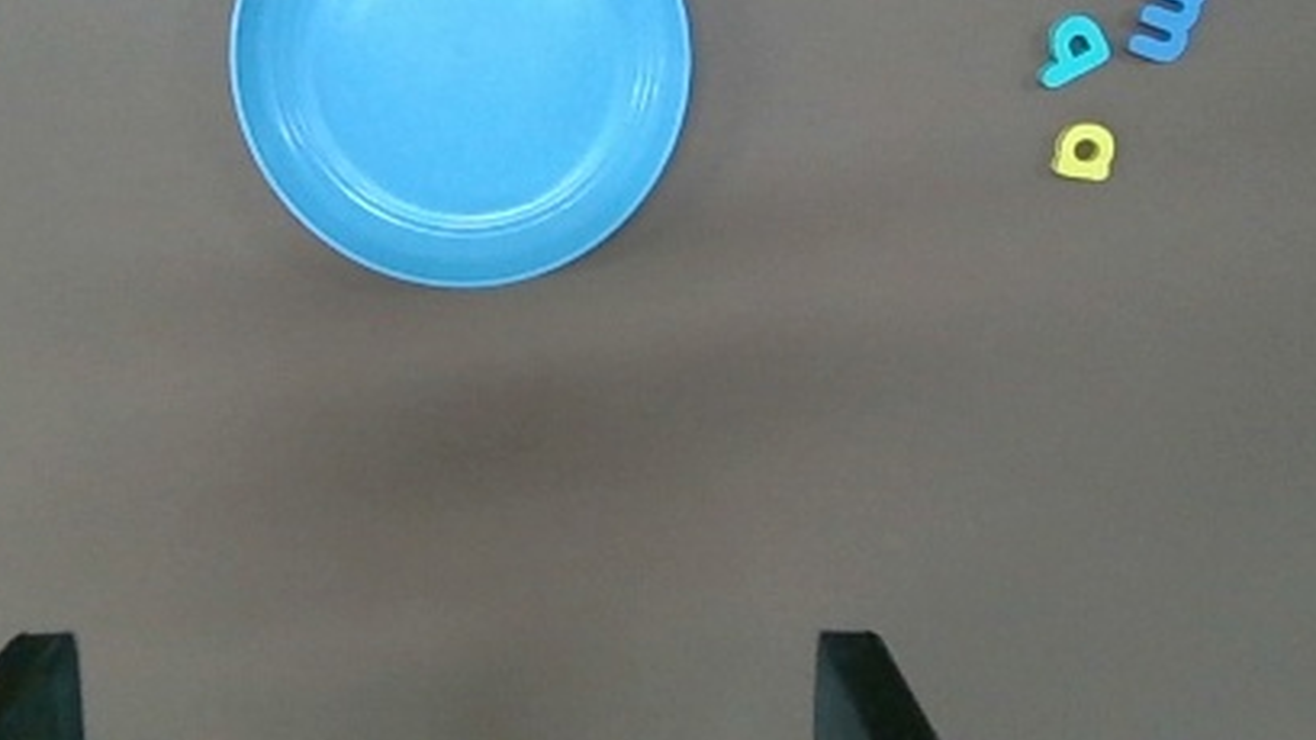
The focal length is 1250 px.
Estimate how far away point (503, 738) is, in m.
0.619
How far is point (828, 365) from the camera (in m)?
0.582
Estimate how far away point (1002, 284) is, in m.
0.575
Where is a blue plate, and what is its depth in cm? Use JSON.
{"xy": [461, 46], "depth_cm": 54.7}
